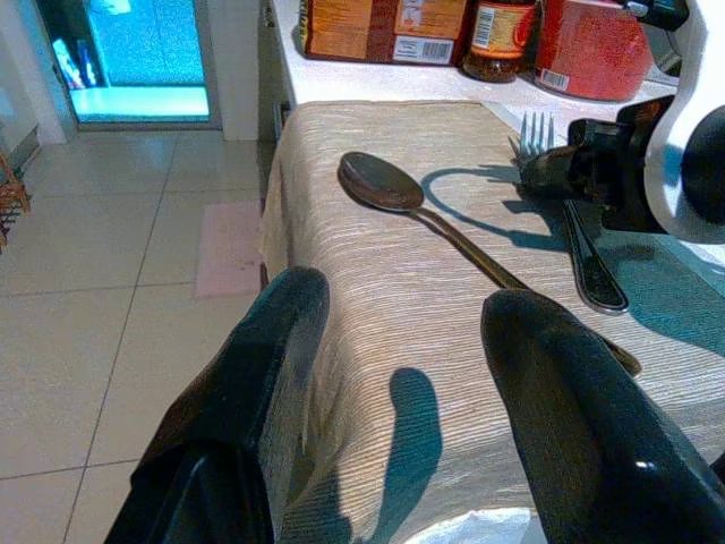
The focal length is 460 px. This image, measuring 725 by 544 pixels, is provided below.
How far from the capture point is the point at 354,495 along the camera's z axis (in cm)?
15.5

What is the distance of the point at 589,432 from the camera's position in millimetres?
61

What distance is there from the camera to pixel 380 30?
1.573 ft

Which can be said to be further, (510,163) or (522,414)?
(510,163)

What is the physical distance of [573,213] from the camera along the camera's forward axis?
0.27 metres

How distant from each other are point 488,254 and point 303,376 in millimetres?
168

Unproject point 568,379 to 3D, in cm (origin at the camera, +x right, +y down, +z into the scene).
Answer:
(3.0, 1.6, 6.8)

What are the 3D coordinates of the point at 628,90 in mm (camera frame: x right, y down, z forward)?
(256, -178, 451)

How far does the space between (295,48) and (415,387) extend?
476 mm

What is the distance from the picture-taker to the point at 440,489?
174mm

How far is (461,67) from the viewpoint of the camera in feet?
1.70

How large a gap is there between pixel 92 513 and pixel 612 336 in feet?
3.18

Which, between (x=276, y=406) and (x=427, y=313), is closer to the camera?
(x=276, y=406)

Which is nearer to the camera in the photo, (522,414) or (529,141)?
(522,414)

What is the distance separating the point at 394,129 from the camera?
0.35 meters

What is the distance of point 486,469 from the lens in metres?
0.17

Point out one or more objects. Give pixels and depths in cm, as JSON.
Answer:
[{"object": "spoon", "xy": [385, 187], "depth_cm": 27.1}, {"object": "fork", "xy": [572, 231], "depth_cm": 25.3}]

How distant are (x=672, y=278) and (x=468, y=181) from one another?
12.6 centimetres
